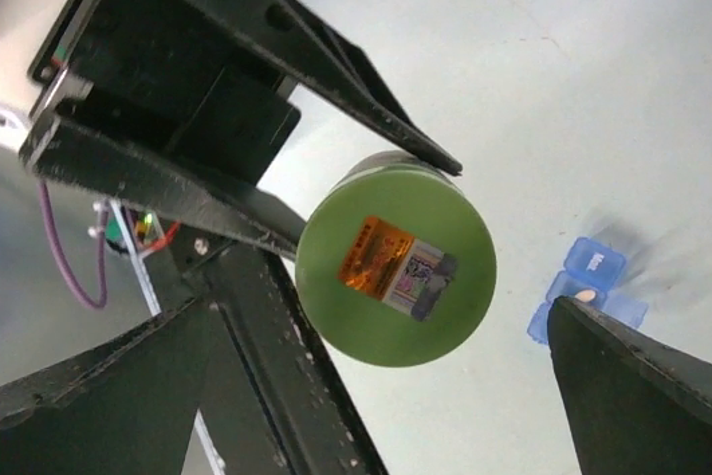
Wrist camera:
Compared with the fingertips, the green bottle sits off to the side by 0.4 cm right.
